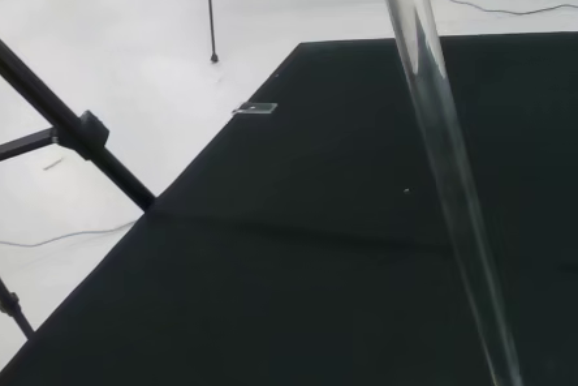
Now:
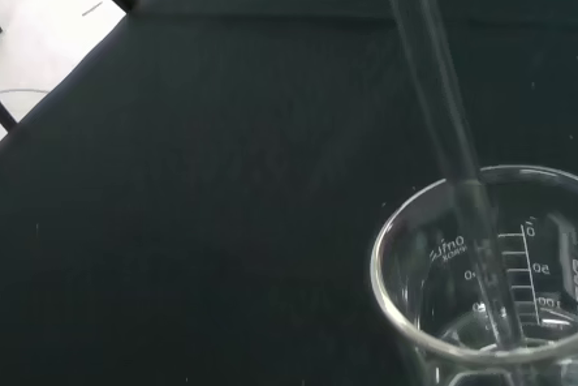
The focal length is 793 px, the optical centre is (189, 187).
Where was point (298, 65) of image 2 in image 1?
[303, 271]
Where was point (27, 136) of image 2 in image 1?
[68, 318]
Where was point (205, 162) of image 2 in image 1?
[232, 353]
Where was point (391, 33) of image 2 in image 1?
[376, 249]
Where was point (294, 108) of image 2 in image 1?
[304, 310]
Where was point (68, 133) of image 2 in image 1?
[105, 320]
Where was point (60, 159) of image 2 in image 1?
[101, 344]
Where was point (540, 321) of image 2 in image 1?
out of view
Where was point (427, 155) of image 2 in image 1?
[417, 358]
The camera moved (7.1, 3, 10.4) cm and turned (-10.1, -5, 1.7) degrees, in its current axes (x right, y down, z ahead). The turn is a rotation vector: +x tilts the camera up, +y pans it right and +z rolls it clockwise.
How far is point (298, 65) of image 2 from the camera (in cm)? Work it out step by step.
Same point in image 1: (303, 271)
Lens distortion: small
With the camera's turn undone = (303, 271) rotated by (10.1, 5, -1.7) degrees = (375, 126)
Shift in x = 375 - 298 = 77 px
Pixels from centre = 375 - 189 = 186 px
Depth = (focal length * move right - pixels from centre * move ahead) / shift = (793 * 7.1 - 186 * 10.4) / 77 = (5630.3 - 1934.4) / 77 = 3695.9 / 77 = 48.0 cm
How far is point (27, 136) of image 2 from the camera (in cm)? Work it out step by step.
Same point in image 1: (68, 318)
Lens distortion: small
With the camera's turn undone = (68, 318) rotated by (10.1, 5, -1.7) degrees = (141, 179)
Shift in x = 141 - 27 = 114 px
Pixels from centre = 141 - 189 = -48 px
Depth = (focal length * move right - pixels from centre * move ahead) / shift = (793 * 7.1 - (-48) * 10.4) / 114 = (5630.3 - (-499.2)) / 114 = 6129.5 / 114 = 53.8 cm
